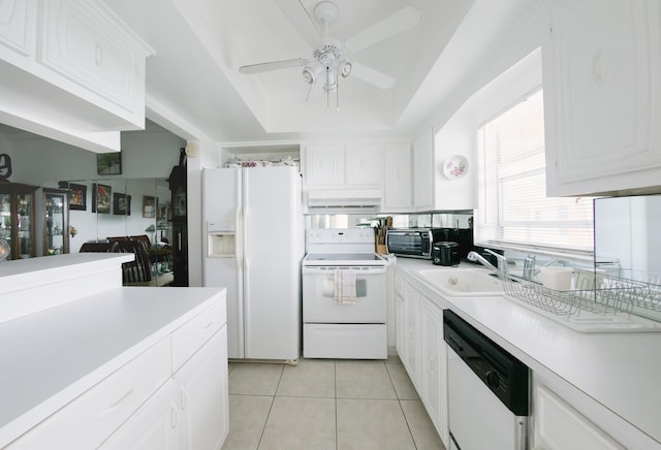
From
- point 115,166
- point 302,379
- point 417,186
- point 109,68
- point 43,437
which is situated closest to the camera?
point 43,437

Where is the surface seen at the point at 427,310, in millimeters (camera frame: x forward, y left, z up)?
(1529, -615, -542)

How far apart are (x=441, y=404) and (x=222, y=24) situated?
8.55 ft

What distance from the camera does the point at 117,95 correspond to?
43.9 inches

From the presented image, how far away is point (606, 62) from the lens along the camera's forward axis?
753mm

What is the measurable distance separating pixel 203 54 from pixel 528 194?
7.37ft

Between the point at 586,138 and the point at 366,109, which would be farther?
the point at 366,109

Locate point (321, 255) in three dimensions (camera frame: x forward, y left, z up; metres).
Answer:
(2.74, 0.10, -0.35)

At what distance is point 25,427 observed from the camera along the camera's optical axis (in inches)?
18.6

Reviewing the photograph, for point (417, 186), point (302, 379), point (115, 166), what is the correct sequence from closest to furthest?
point (302, 379), point (417, 186), point (115, 166)

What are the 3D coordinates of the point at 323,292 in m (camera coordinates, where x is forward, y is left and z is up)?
(2.26, 0.06, -0.64)

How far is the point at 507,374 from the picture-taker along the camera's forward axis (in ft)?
2.56

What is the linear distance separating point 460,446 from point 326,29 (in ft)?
7.46

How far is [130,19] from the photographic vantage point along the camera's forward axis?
3.70 feet

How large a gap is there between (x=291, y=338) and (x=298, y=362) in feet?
0.89

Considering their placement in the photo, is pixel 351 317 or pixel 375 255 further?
pixel 375 255

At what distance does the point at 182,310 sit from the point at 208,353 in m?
0.31

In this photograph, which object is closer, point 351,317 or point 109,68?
point 109,68

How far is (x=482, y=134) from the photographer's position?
2.04 metres

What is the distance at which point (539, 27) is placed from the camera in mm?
1062

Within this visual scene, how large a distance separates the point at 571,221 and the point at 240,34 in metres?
2.45

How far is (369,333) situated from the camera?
7.35 feet

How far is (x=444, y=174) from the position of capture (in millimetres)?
2127
